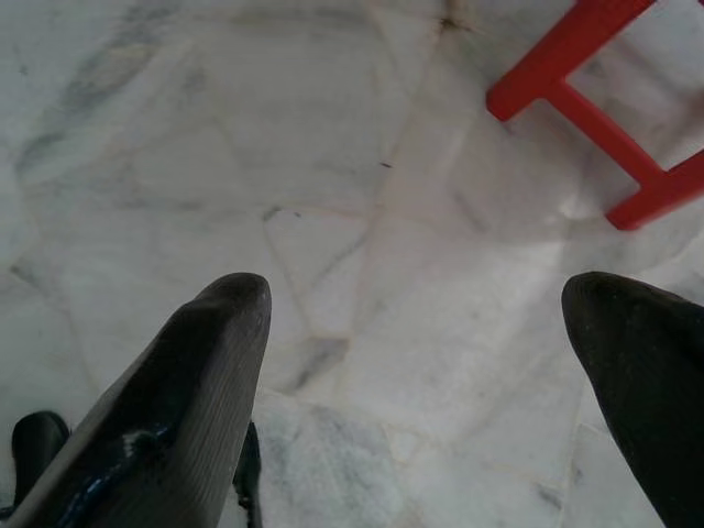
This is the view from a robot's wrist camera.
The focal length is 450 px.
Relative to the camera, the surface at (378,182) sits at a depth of 738 millimeters.
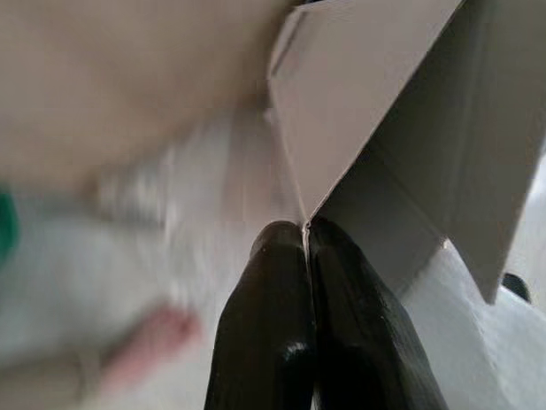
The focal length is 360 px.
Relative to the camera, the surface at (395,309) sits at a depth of 64 millimeters.
